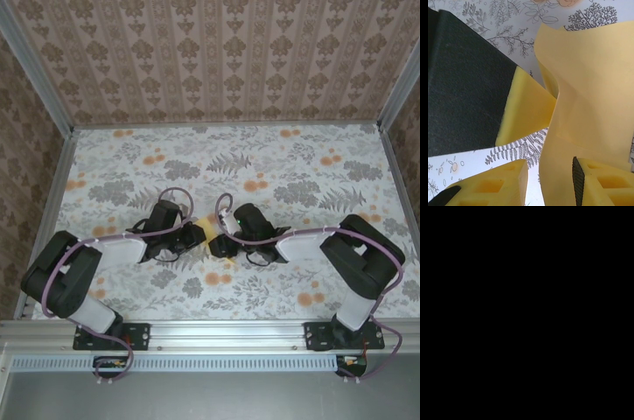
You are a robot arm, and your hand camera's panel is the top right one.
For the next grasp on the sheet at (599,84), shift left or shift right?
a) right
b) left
a)
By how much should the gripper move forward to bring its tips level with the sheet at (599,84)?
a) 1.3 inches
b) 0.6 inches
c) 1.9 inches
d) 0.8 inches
c)
